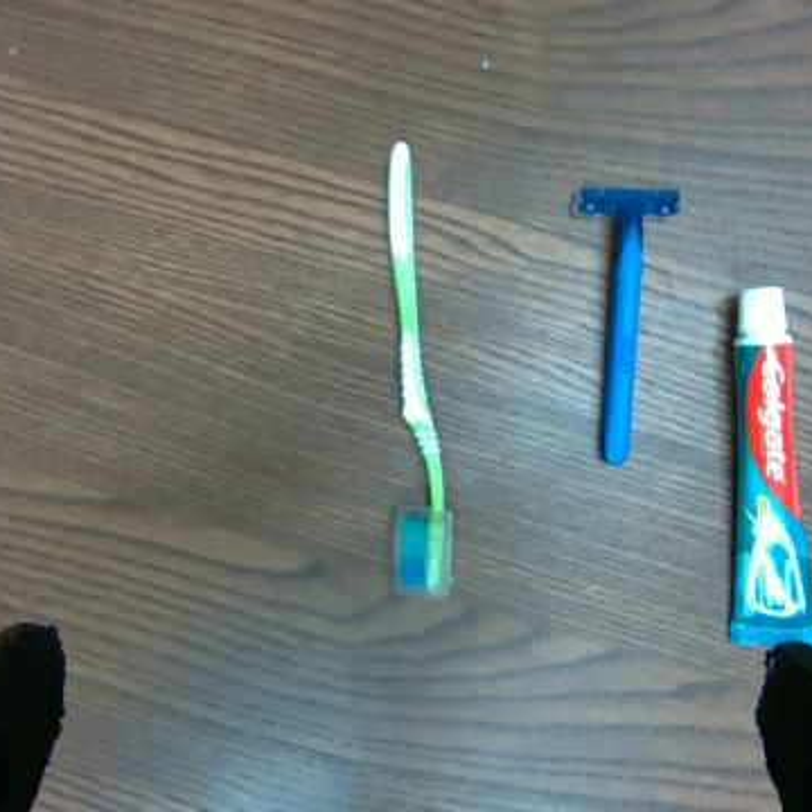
Query: to reach the smooth blue plastic razor seen at (628, 204) the gripper should move how much each direction in its frame
[centimeters] Answer in JSON. Positive means right and down and forward.
Result: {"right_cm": 9.0, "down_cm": -1.5, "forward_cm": 23.4}
